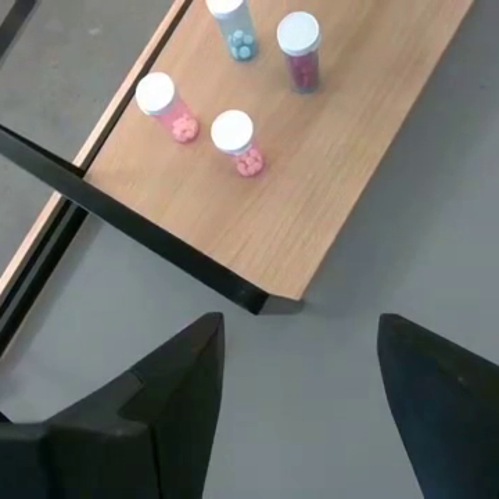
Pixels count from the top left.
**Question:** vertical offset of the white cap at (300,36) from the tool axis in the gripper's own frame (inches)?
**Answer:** Shift 3.5in up.

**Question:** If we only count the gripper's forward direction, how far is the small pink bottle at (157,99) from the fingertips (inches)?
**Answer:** Looks like 8.2in.

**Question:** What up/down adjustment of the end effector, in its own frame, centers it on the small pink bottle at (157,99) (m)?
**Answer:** You'd move 0.051m up.

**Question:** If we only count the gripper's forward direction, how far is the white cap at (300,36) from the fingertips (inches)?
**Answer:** Looks like 8.3in.

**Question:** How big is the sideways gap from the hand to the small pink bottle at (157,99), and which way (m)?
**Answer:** Estimate: 0.078m left.

